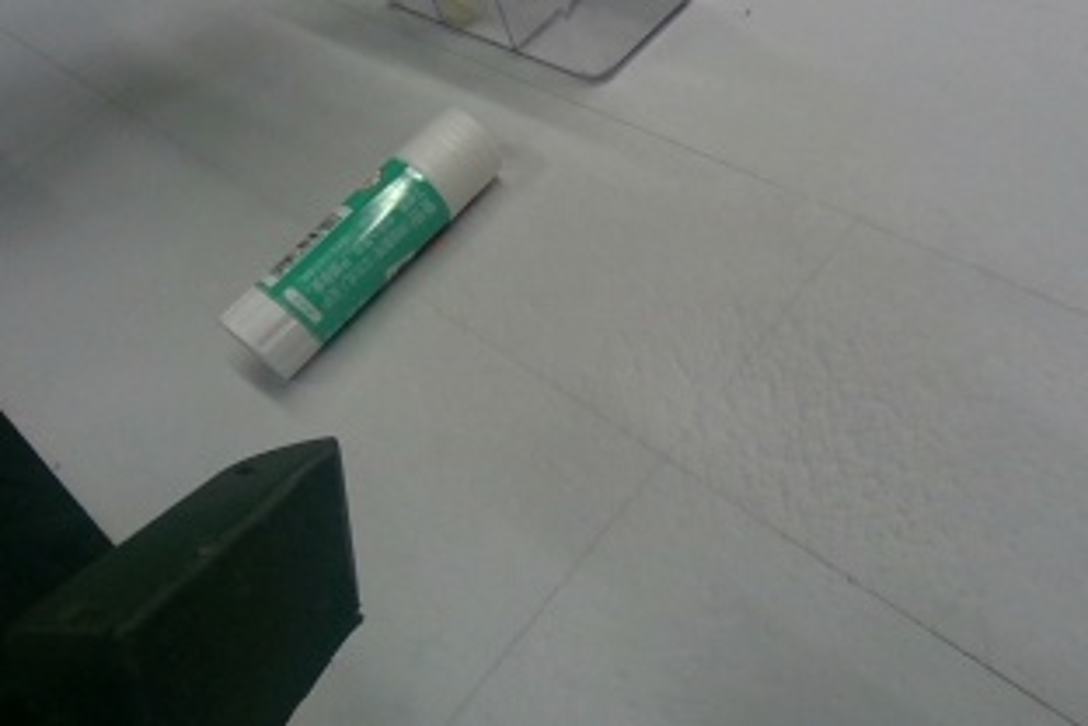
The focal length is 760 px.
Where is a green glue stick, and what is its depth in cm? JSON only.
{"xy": [350, 256], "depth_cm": 22.0}
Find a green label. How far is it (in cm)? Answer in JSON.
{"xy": [392, 218], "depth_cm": 22.5}
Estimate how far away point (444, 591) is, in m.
0.188
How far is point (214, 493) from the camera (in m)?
0.077
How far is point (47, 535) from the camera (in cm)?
26.8
